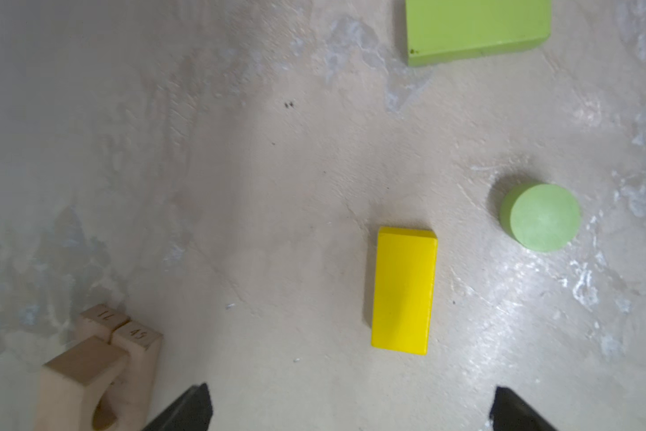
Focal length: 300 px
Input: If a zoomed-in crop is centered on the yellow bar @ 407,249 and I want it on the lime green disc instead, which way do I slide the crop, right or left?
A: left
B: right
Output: B
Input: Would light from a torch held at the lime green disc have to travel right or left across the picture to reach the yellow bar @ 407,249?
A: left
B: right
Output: A
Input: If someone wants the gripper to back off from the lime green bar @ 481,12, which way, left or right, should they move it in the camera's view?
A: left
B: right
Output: A
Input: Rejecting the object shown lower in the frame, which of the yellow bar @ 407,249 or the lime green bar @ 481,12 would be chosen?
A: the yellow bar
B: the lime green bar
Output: B
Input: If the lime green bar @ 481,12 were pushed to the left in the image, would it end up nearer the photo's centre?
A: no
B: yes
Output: B
